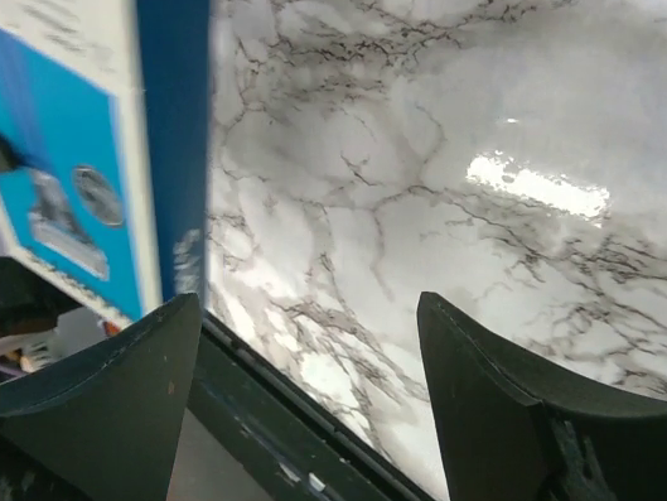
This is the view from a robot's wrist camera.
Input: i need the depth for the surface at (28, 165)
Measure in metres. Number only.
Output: 0.195
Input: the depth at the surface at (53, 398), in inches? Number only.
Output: 2.9
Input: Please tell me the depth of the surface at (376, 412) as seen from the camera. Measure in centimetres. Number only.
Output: 33.9
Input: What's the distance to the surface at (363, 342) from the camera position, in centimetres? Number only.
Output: 32.7
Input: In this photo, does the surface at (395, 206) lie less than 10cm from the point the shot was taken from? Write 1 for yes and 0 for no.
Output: 0
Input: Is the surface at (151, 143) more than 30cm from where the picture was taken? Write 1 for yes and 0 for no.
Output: 0
